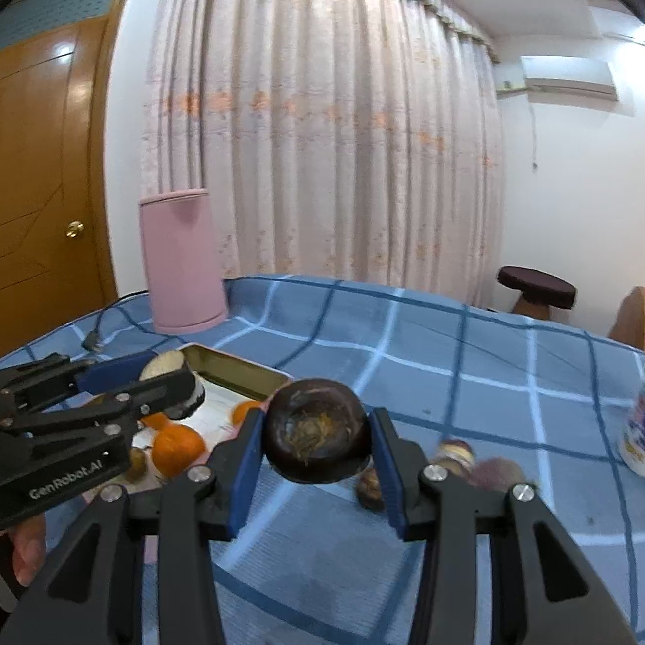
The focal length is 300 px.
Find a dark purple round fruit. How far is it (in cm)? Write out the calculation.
Location: (317, 433)
Edges: (316, 378), (316, 483)
Apparent size = 483 - 378 = 105 px
Actual size ≈ 4.0 cm
Distance = focal length × actual size / apparent size = 300 × 4.0 / 105 = 11.4 cm
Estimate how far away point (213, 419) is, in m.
0.28
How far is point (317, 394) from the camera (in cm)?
11.4
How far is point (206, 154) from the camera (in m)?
0.90
